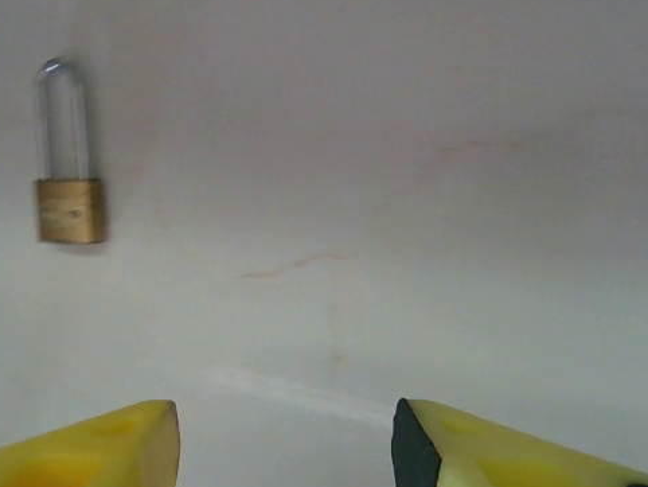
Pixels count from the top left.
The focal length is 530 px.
1. As the frame is displayed, does the silver shackle sit down or up from the brass padlock? Format: JSON
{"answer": "up"}
2. From the camera's perspective, does the hand sit right or left of the brass padlock? Format: JSON
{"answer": "right"}
3. Which way do we move the silver shackle to line it up with the gripper, right or left in the photo? Format: JSON
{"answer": "right"}
